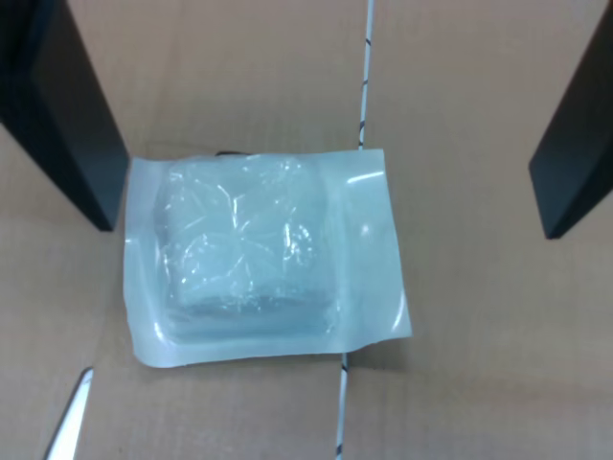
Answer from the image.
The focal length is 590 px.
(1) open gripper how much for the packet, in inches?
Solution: 3.4
